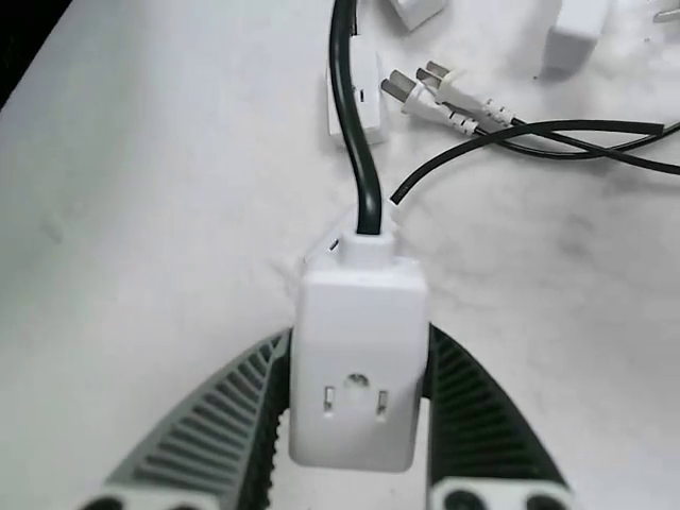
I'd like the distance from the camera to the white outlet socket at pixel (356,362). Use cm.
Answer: About 10.7 centimeters
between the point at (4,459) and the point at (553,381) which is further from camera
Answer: The point at (4,459)
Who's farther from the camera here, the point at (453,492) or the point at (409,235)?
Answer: The point at (409,235)
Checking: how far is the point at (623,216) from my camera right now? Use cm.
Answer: About 22.4 centimeters
